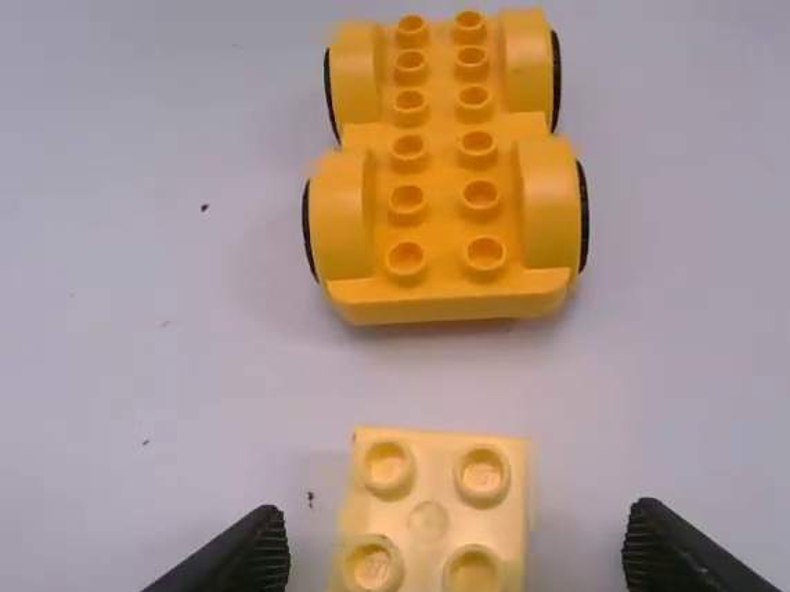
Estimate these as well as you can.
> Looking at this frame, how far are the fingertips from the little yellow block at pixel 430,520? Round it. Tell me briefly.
1 centimetre in a straight line.
